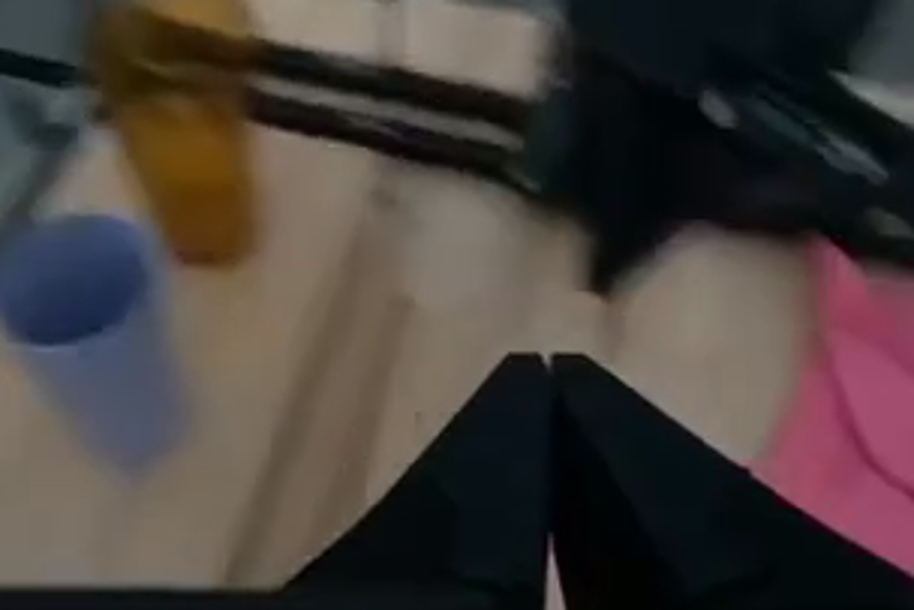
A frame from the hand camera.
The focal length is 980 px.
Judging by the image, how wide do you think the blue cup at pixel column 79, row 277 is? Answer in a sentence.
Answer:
The width across the blue cup at pixel column 79, row 277 works out to 6.5 cm.
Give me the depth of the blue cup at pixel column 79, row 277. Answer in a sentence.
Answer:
From the viewpoint of this photo, the blue cup at pixel column 79, row 277 is 46.6 cm away.
